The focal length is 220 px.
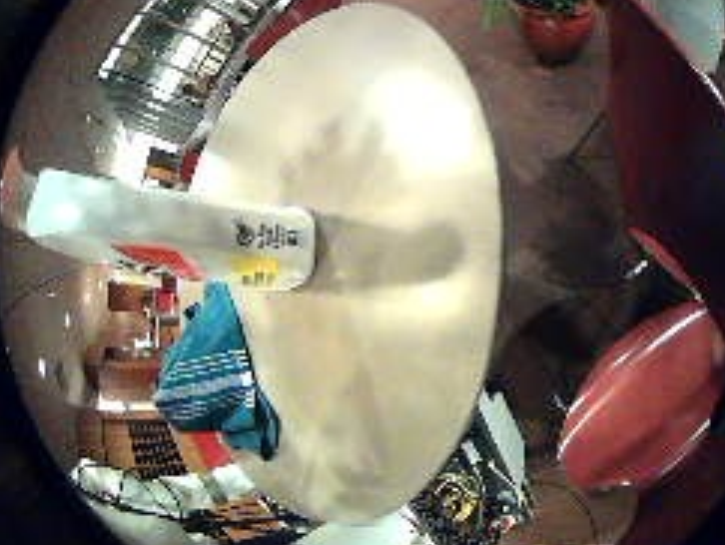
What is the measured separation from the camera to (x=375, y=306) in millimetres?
138

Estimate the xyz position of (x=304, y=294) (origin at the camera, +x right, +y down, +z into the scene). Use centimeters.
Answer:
(-4.8, 1.9, 18.6)

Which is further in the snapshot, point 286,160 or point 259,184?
point 259,184

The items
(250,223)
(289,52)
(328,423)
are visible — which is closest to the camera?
(250,223)

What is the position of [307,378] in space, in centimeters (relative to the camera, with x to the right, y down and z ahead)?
(-4.8, 9.0, 18.4)

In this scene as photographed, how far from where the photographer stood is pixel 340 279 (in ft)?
0.521

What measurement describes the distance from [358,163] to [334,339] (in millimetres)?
128

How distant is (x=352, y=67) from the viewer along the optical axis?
0.543 ft

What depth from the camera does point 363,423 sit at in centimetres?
14.4

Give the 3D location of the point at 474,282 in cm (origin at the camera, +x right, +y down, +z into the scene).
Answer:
(5.3, 0.6, 9.9)

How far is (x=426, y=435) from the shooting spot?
4.46 inches

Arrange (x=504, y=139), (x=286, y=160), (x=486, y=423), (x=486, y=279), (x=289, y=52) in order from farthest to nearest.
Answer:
(x=504, y=139) > (x=486, y=423) > (x=289, y=52) > (x=286, y=160) > (x=486, y=279)

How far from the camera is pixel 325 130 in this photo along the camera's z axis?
18.0cm

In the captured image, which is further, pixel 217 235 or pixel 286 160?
pixel 286 160

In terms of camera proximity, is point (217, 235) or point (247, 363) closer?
point (217, 235)

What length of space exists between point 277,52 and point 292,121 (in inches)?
12.97

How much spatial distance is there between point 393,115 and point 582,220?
0.895 metres

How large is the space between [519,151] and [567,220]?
1.159 ft

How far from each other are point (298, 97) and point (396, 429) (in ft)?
1.111

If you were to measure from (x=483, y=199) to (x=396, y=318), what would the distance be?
8.0cm

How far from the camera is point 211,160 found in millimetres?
496

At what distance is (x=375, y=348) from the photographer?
13.8 centimetres

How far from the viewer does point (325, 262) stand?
0.170 m
